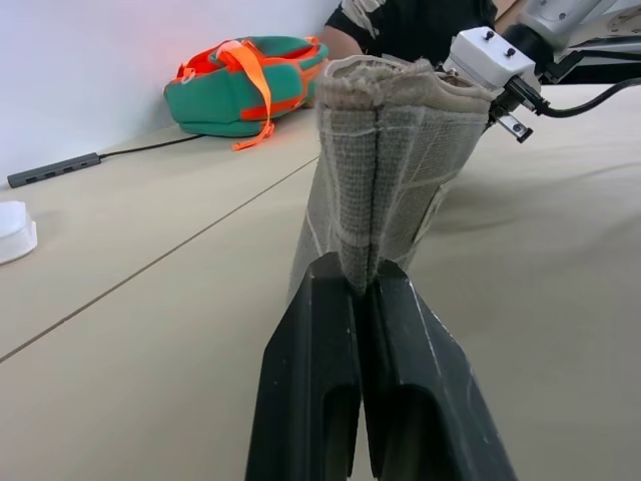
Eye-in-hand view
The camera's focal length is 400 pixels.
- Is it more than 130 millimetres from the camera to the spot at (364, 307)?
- No.
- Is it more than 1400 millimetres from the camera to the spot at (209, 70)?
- No.
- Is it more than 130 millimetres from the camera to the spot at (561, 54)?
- Yes.
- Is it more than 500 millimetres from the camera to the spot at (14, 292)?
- No.
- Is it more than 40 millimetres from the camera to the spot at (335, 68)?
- Yes.
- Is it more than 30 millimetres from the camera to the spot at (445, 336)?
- Yes.
